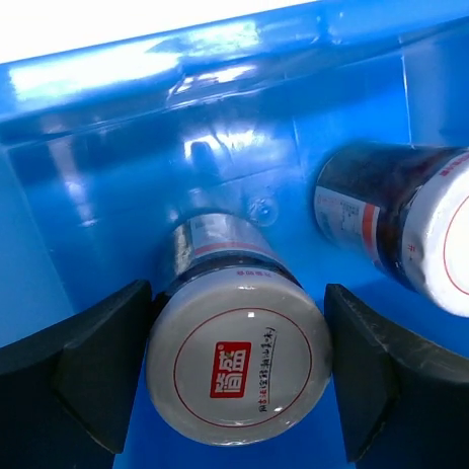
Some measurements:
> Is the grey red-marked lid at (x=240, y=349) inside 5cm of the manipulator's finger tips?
Yes.
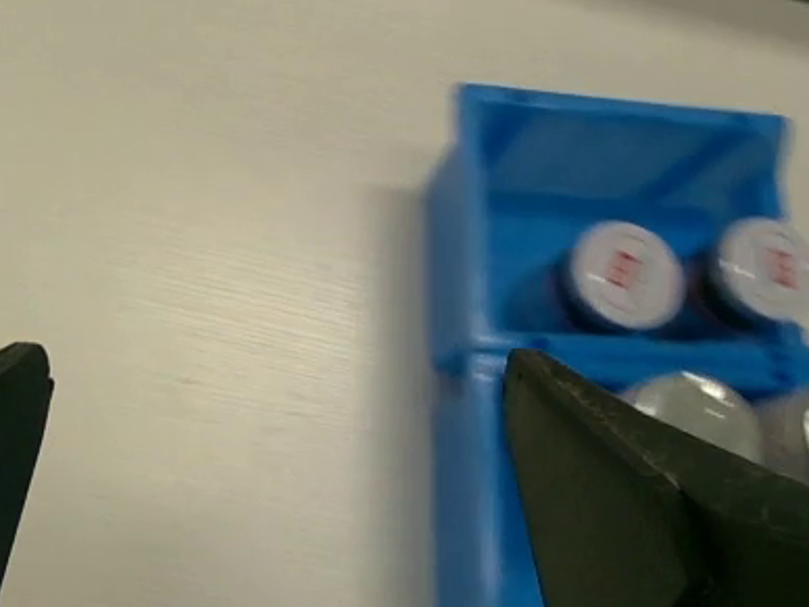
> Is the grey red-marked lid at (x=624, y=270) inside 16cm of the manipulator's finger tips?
No.
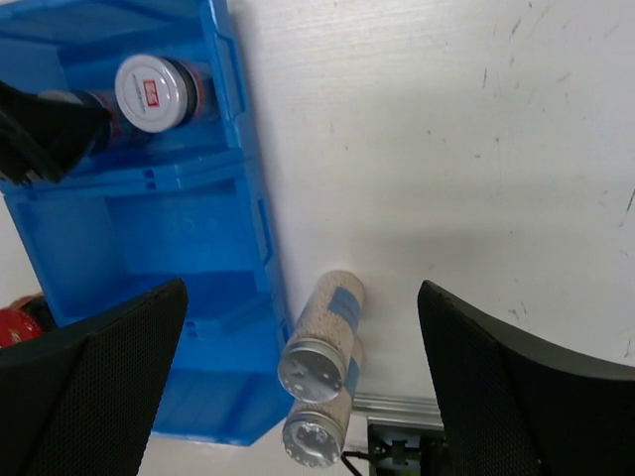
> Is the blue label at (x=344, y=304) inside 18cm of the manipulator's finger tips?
No.
